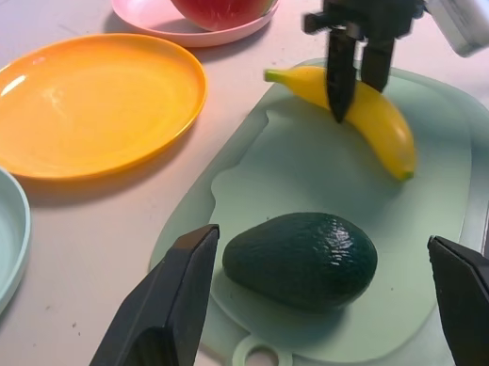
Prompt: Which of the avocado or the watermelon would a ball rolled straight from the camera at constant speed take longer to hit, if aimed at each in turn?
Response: The watermelon.

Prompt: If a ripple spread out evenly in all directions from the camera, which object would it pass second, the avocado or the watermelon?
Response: The watermelon.

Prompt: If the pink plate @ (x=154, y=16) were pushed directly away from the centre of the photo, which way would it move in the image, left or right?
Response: Left.

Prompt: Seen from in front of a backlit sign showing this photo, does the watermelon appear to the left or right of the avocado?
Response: Left.

